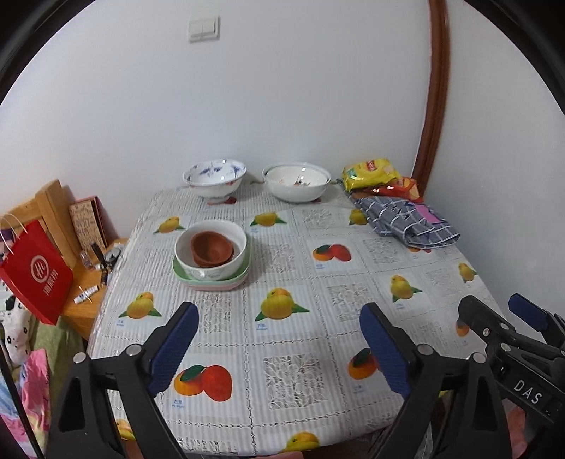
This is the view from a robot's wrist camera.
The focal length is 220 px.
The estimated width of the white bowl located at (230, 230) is 12.0 cm.
